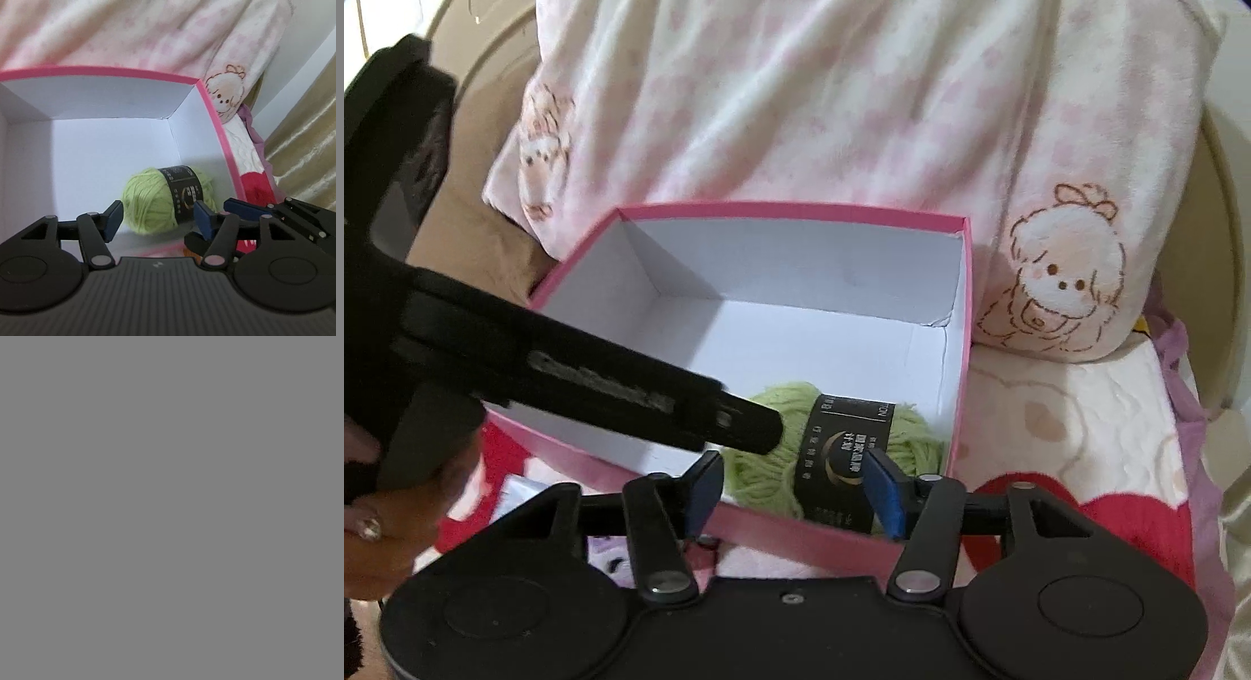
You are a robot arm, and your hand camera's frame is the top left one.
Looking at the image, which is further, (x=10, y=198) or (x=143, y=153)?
(x=143, y=153)

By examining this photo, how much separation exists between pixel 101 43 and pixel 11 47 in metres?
0.121

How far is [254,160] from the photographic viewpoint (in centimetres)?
39.8

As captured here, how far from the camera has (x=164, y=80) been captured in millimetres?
244

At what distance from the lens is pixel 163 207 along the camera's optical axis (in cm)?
20.9

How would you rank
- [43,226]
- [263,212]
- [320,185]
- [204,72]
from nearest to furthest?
[43,226], [263,212], [204,72], [320,185]

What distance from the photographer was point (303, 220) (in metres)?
0.134

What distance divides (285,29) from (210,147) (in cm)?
30.0

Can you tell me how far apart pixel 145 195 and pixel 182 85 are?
6.48 inches

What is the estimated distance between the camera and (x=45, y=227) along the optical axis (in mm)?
80

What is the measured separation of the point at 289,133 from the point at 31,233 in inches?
28.43

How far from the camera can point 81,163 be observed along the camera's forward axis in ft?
0.836

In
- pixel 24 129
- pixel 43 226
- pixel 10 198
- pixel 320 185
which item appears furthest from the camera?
pixel 320 185

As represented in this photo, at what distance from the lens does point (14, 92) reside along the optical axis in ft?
0.573

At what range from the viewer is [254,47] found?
0.267 metres

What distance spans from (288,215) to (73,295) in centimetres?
17.0

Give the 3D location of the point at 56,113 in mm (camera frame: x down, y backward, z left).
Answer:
(-81, -247, 166)

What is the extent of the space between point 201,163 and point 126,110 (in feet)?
0.468

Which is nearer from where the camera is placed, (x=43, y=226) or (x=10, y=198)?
(x=43, y=226)

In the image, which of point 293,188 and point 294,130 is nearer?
point 294,130

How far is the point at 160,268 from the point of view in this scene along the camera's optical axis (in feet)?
0.190

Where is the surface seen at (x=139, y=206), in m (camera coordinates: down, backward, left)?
(0.042, -0.206, 0.030)

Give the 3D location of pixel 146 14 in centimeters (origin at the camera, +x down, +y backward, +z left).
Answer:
(-19.6, -18.9, 2.4)
